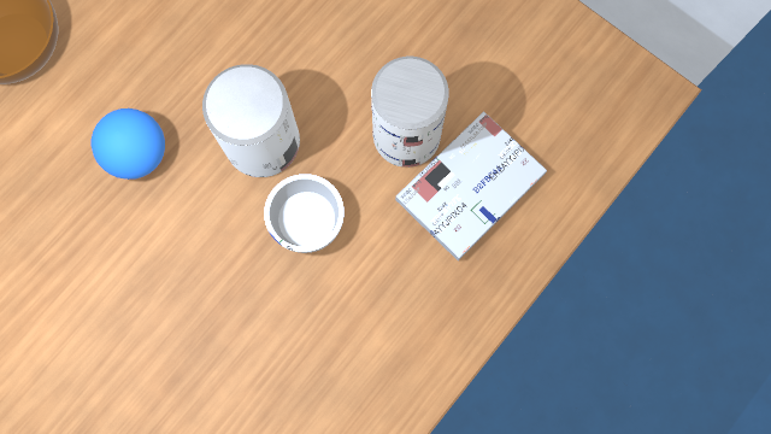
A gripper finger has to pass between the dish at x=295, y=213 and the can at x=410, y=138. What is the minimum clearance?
5.8 cm.
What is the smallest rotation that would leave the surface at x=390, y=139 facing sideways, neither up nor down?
0 degrees.
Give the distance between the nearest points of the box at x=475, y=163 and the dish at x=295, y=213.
5.2 cm.
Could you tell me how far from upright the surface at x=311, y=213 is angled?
90 degrees.
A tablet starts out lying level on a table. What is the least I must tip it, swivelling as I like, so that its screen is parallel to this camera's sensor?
13 degrees.
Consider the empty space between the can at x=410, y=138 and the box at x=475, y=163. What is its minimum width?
0.5 cm.
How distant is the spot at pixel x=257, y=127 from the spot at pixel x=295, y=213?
12.1 cm.
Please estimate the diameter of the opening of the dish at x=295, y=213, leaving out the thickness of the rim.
6.4 cm.
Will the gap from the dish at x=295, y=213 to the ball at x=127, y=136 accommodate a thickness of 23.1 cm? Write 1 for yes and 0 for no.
0
